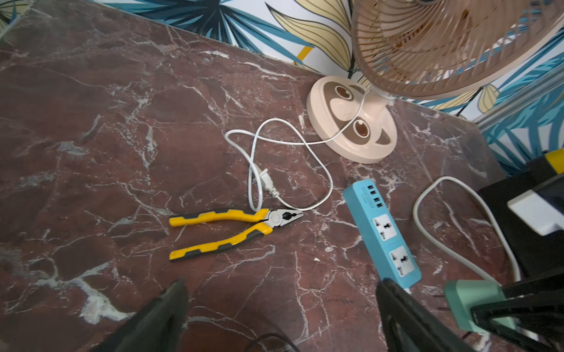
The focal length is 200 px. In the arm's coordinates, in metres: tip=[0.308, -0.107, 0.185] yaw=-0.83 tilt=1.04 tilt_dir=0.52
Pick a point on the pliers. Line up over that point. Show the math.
Pliers: pixel (269, 219)
Where the gripper would land: (231, 294)
Gap right in the image ≈ 0.039 m
Gap up in the image ≈ 0.085 m
Image right, in the arm's axes = (cos(yaw), sin(yaw)) = (cos(-0.83), sin(-0.83)) = (0.675, -0.738)
Image up, in the arm's axes = (-sin(yaw), cos(yaw)) = (0.738, 0.675)
Move = gap right × image right + gap up × image up = 0.039 × (0.675, -0.738) + 0.085 × (0.738, 0.675) = (0.089, 0.029) m
New position = tip + move = (0.308, -0.107) + (0.089, 0.029) = (0.397, -0.078) m
Distance to move = √(0.089² + 0.029²) = 0.094 m
Lined up to begin with (within 0.02 m)? 0.094 ≥ 0.02, so no
